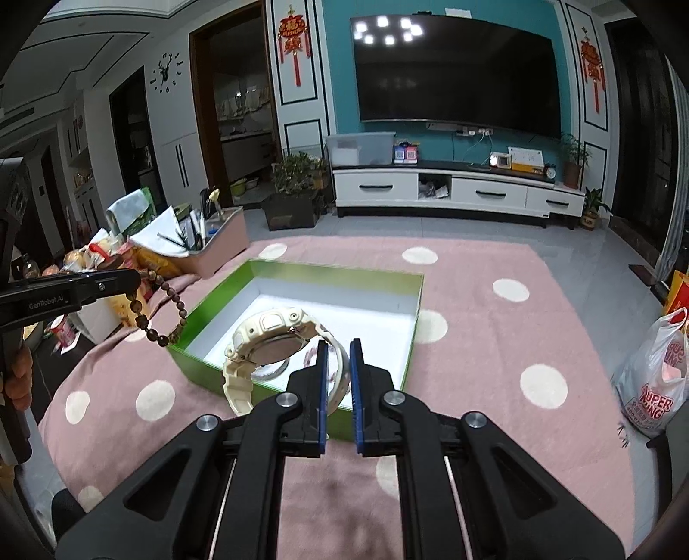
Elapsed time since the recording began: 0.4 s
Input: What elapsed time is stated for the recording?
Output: The stated elapsed time is 0.4 seconds.
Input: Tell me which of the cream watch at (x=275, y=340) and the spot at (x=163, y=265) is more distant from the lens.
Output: The spot at (x=163, y=265).
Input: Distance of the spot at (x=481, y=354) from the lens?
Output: Around 29.5 cm.
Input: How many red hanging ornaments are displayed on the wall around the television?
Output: Two ornaments
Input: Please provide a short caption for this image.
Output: Grippers handling accessories in a living room
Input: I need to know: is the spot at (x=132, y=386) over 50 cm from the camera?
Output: Nope.
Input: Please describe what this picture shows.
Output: A dark gripper holds a pale wristwatch over an open green and white box on a pink, polka-dotted tablecloth, while another gripper at the left holds a beaded bracelet in a living room.
